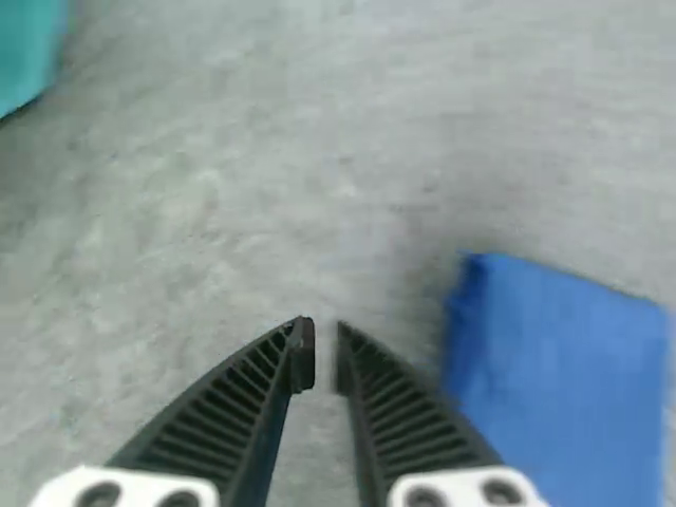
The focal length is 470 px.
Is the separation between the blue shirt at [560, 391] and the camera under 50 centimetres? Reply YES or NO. YES.
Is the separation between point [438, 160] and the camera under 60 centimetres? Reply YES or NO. YES.
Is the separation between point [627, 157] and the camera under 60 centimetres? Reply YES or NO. YES.
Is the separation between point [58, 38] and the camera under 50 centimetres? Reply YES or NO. YES.
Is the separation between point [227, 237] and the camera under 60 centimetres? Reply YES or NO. YES.
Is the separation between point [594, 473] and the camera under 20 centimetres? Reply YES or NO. NO.
